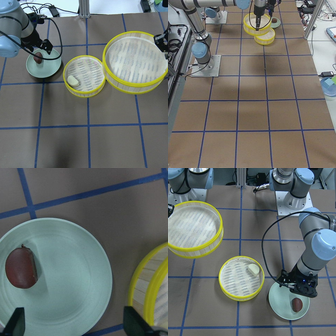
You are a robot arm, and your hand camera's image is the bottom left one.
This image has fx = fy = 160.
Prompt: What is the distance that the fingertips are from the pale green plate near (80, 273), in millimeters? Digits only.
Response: 120

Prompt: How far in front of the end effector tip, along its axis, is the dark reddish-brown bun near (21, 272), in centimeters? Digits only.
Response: 7.5

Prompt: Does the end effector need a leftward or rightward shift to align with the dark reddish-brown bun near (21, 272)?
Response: left

